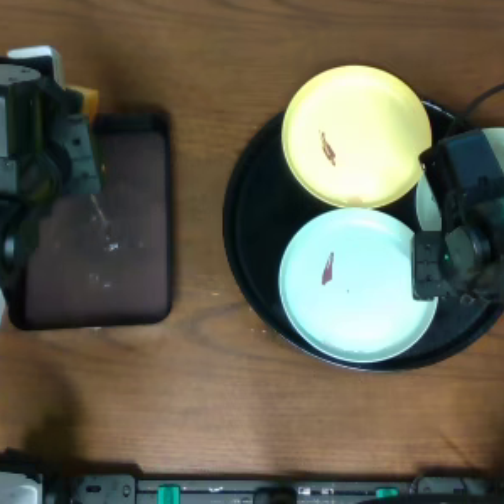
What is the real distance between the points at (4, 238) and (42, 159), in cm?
12.0
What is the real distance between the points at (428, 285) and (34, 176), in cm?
39.1
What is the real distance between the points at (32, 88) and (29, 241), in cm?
11.0
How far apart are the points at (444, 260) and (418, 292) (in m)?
0.043
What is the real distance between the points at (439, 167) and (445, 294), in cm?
14.2
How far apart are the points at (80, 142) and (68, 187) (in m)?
0.046
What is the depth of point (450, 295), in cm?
74.3
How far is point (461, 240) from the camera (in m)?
0.599
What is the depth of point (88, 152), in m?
0.665
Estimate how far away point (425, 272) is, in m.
0.751
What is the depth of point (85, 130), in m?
0.657
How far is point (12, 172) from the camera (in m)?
0.543
